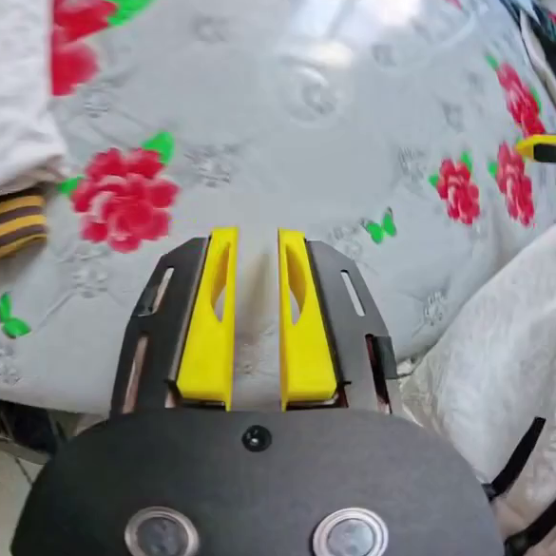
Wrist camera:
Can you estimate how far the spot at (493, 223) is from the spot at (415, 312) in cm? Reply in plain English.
I get 19.6 centimeters.
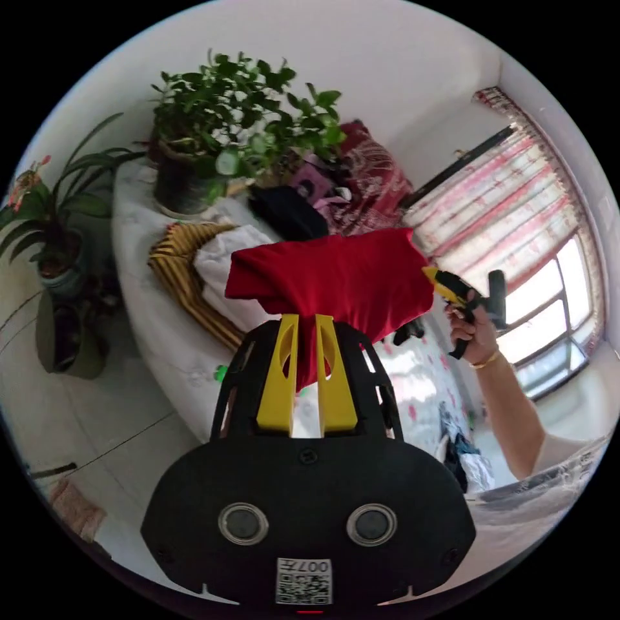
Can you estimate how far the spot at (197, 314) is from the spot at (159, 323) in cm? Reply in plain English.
I get 9.5 centimeters.
